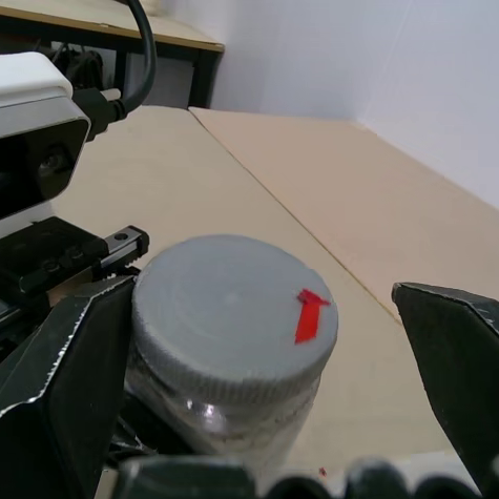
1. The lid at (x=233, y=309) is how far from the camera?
88 millimeters
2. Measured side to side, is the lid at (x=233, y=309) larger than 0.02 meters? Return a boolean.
True
